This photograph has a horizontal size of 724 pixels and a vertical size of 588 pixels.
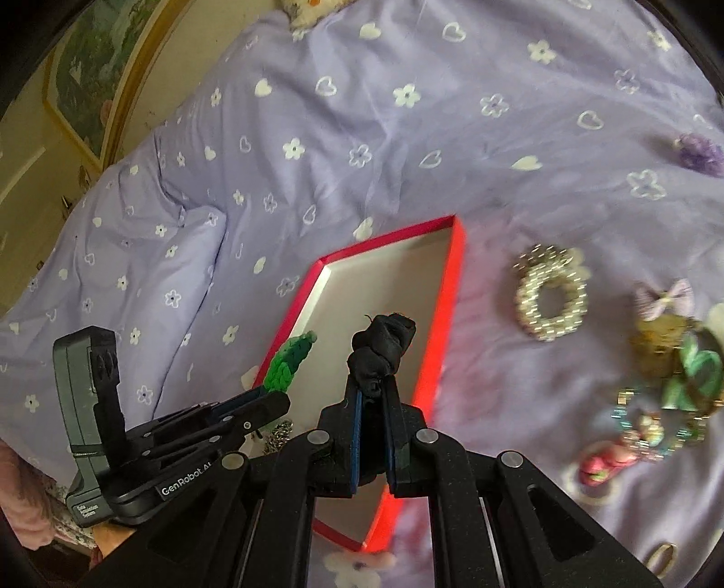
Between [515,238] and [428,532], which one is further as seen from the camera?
[515,238]

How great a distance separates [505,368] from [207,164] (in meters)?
0.764

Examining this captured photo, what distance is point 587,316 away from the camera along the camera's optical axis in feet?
0.482

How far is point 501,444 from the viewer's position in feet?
0.457

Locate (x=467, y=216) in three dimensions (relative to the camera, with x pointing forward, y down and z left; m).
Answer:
(0.271, -0.099, -0.106)

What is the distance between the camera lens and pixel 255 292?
0.471 meters

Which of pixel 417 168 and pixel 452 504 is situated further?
pixel 417 168

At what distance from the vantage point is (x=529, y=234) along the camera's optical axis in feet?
0.695

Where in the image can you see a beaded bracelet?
(550,294)

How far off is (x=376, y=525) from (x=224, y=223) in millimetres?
784

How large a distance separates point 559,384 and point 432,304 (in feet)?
0.421

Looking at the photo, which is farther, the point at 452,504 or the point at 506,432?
the point at 506,432

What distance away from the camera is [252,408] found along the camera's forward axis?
0.164 metres

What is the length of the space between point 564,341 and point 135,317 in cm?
80.4

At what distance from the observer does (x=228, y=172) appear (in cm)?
56.3

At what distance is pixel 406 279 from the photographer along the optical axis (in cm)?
28.1

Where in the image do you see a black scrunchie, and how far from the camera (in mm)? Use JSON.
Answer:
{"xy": [383, 348], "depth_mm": 127}

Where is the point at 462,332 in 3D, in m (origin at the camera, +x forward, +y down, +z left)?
(0.206, 0.017, -0.073)

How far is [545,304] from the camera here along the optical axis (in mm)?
171
